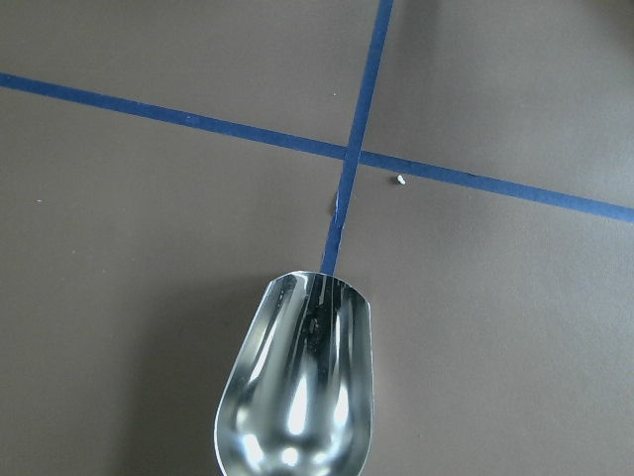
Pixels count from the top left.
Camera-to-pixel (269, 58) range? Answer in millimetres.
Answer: ~340 millimeters
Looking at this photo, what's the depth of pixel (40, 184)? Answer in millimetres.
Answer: ~332 millimeters
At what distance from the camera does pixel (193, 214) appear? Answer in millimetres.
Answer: ~332 millimeters
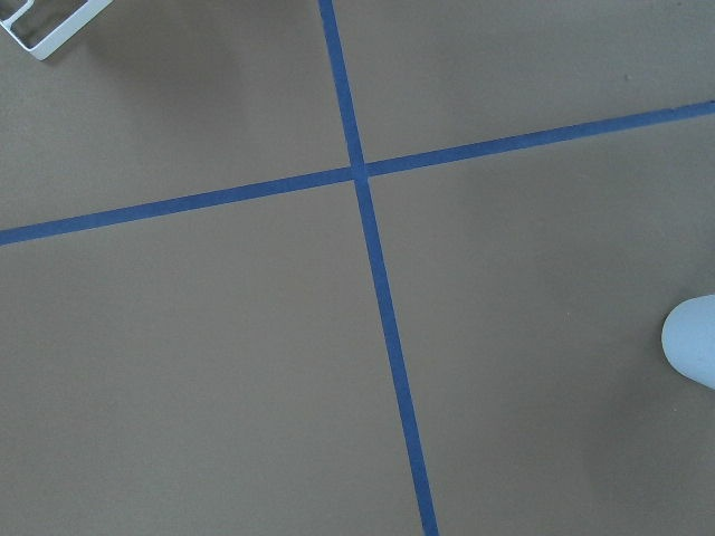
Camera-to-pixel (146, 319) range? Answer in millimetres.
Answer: ~357 millimeters
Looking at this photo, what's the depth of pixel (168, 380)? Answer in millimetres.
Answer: ~356 millimeters
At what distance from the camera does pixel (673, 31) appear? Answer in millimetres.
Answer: ~381 millimeters
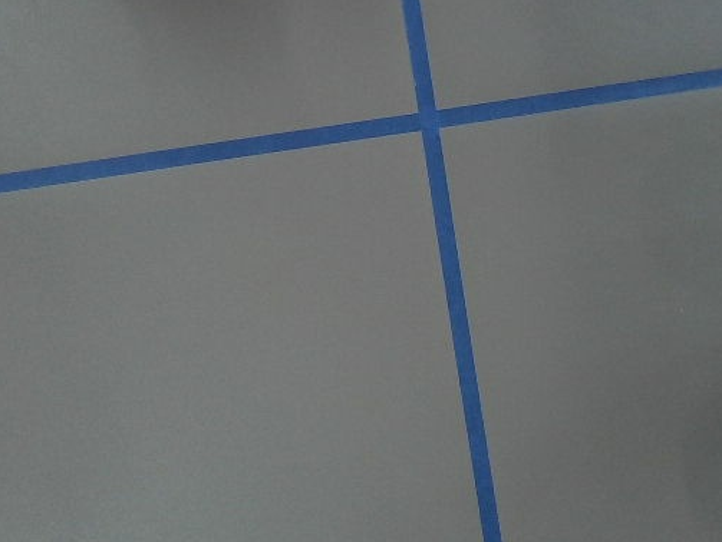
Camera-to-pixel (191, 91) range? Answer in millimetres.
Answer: ~368 millimeters
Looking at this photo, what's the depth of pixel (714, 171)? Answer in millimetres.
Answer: ~368 millimeters
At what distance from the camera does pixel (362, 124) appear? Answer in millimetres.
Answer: ~368 millimeters
